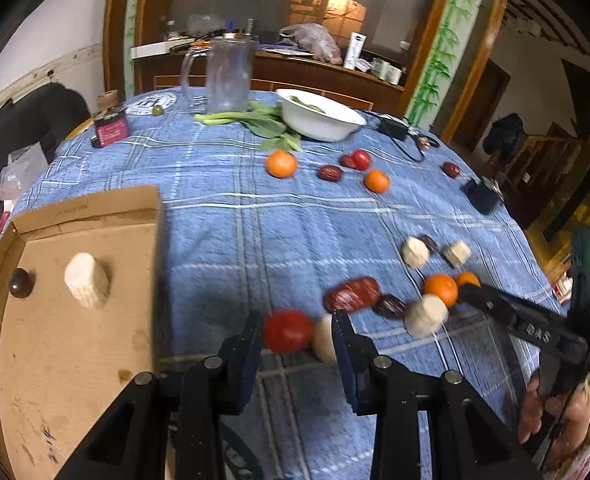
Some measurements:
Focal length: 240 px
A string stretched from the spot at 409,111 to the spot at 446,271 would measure 102 cm.
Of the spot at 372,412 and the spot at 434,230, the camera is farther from the spot at 434,230.
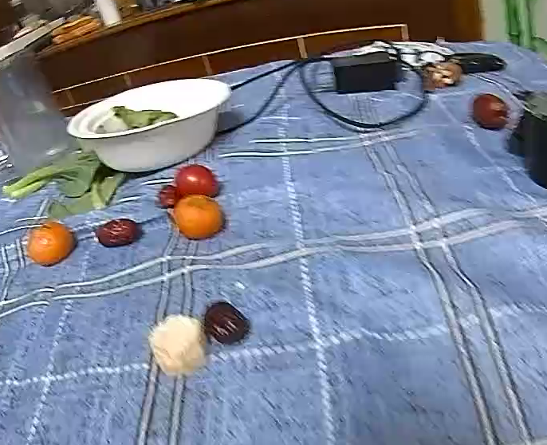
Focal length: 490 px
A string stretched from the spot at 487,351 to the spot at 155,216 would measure 25 cm.
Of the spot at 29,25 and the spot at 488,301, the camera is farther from the spot at 29,25.
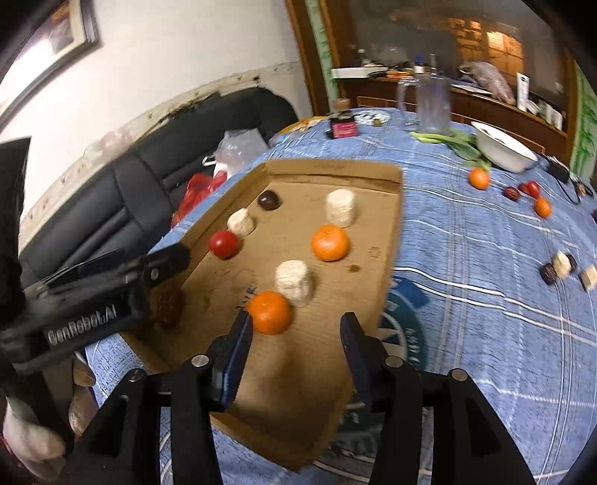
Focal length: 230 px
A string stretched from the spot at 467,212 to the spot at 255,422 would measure 31 cm.
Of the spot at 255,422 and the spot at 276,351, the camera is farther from the spot at 276,351.
